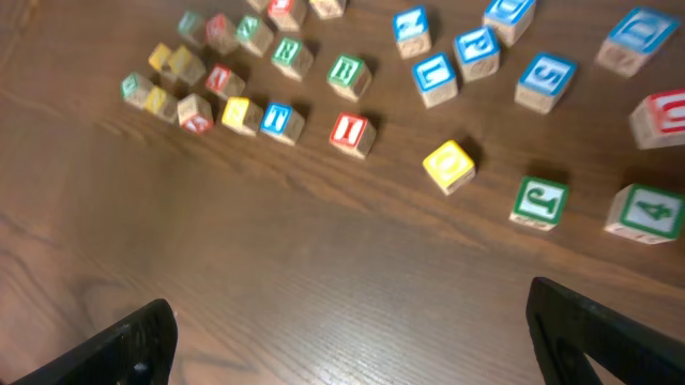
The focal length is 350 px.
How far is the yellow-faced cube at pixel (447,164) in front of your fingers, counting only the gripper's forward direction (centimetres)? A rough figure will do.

Looks like 19 centimetres.

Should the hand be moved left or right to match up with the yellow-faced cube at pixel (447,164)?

From what I can see, right.

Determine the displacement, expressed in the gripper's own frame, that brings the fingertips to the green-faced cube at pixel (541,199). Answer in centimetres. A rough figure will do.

Go 14 centimetres right, 4 centimetres down and 15 centimetres forward.

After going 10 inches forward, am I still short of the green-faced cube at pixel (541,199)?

No

